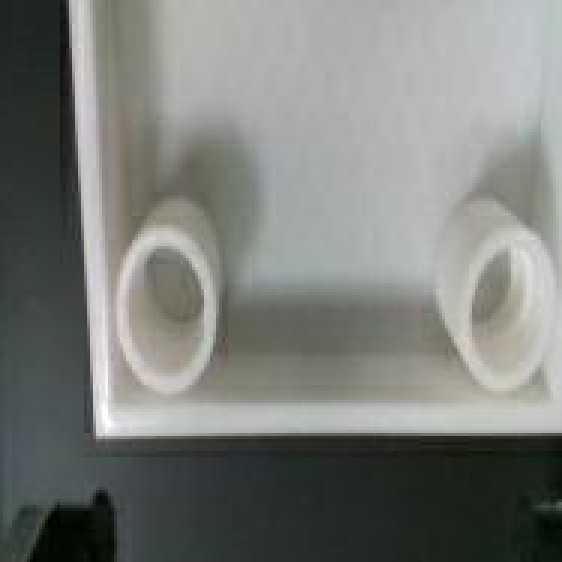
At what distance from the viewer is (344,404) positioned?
0.159 meters

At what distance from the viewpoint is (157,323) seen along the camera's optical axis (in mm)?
170

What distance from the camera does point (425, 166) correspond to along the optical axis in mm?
175

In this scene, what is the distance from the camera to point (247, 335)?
182 mm

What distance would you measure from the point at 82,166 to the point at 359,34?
95 mm

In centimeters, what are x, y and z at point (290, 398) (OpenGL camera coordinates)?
(0.3, -2.2, -16.1)

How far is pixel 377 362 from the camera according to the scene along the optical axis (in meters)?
0.180

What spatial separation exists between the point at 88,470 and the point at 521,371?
162 millimetres

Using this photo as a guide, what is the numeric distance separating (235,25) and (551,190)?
0.377 feet

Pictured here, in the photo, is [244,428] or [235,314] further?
[235,314]

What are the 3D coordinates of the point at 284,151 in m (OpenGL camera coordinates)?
(0.001, 0.026, -0.172)

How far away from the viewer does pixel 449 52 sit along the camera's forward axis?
0.169 m

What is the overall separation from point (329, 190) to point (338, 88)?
0.021m

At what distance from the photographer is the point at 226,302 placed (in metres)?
0.180

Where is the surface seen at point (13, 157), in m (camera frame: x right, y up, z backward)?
(-0.095, 0.025, -0.170)

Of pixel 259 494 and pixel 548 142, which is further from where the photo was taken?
pixel 259 494

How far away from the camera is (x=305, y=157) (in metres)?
0.172

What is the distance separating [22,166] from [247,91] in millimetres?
82

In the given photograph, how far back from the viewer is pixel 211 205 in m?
0.174

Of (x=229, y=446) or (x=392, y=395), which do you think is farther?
(x=229, y=446)

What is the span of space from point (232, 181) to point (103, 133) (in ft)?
0.150
